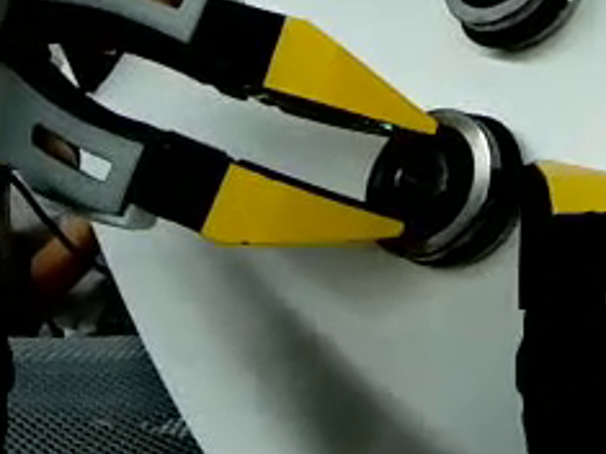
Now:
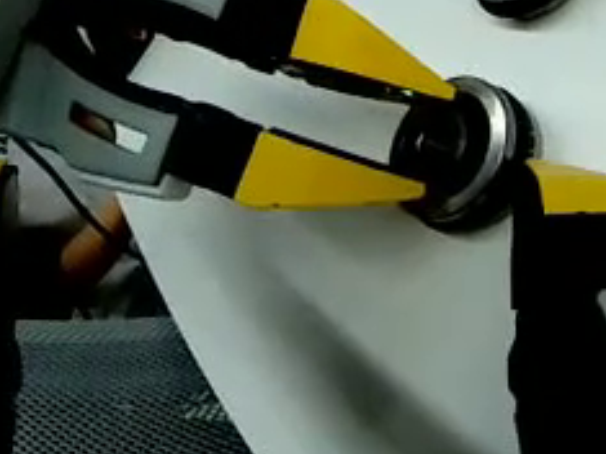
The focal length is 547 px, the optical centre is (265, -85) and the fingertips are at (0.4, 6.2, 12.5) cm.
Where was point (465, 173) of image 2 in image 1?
[447, 212]
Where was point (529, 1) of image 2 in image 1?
[518, 31]
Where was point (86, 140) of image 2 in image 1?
[49, 164]
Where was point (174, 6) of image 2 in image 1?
[142, 27]
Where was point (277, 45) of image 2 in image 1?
[250, 72]
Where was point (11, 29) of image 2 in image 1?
out of view
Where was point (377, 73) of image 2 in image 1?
[355, 105]
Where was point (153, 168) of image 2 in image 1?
[117, 198]
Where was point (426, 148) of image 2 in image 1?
[405, 184]
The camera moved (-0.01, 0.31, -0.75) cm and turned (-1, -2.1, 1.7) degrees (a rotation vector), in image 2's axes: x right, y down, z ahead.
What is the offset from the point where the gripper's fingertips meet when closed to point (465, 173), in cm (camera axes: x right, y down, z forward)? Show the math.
Match in image 1: (447, 212)
Lens distortion: too large to triangulate
Estimated depth ≈ 11.8 cm
Right of the camera ≈ 4.9 cm
Down from the camera ≈ 6.4 cm
Offset = (right, down, depth) − fingertips = (4.9, 6.4, 11.8) − (0.4, 6.2, 12.5) = (4.5, 0.2, -0.7) cm
Is that point where the fingertips would close? maybe
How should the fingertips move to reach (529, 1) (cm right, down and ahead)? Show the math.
Match in image 1: (518, 31)
Lens distortion: too large to triangulate
Estimated depth ≈ 14.3 cm
Right of the camera ≈ 7.6 cm
Down from the camera ≈ 2.5 cm
Offset = (right, down, depth) − fingertips = (7.6, 2.5, 14.3) − (0.4, 6.2, 12.5) = (7.2, -3.7, 1.8) cm
Is that point where the fingertips would close? no
